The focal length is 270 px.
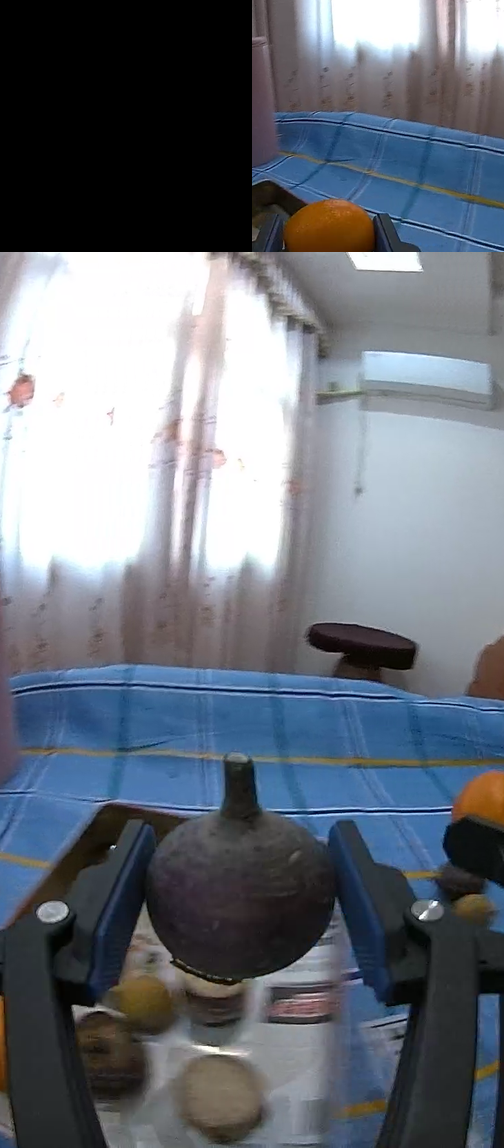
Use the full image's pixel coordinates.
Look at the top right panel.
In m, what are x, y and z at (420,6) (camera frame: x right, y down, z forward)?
(0.242, -0.620, 1.324)

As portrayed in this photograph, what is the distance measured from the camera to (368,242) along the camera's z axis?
0.340ft

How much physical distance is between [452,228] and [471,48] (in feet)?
5.06

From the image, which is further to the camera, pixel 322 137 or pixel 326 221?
pixel 322 137

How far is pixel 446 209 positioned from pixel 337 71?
93.3 cm

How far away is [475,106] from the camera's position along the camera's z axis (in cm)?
174.8

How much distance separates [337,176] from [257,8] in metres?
0.81

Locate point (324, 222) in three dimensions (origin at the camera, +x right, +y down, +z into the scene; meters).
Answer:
(-0.020, 0.038, 0.101)

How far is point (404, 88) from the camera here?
1404 mm

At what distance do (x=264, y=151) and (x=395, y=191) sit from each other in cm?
23.4

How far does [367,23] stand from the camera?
1.21m

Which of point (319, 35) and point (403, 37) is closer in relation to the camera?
point (319, 35)

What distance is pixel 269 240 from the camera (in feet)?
0.29

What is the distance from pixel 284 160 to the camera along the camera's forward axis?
0.45 metres

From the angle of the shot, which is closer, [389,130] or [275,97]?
[389,130]

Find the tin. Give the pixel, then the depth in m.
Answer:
[278,192], 0.294 m

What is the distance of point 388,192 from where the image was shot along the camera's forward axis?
1.195 ft

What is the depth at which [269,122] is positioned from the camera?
44.5 cm
